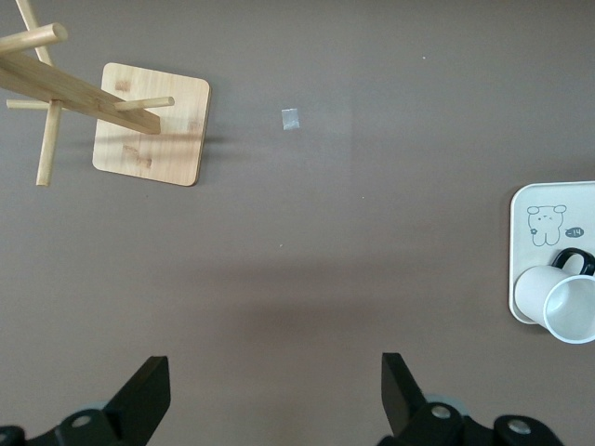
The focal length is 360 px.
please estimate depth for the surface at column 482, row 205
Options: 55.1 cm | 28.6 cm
55.1 cm
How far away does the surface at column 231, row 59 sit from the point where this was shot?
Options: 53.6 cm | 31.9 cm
53.6 cm
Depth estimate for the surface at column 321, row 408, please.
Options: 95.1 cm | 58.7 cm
58.7 cm
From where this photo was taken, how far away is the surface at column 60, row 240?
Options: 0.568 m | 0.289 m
0.568 m
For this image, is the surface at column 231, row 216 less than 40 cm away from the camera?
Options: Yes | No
No
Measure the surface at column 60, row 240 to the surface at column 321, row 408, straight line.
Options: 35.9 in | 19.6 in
19.6 in
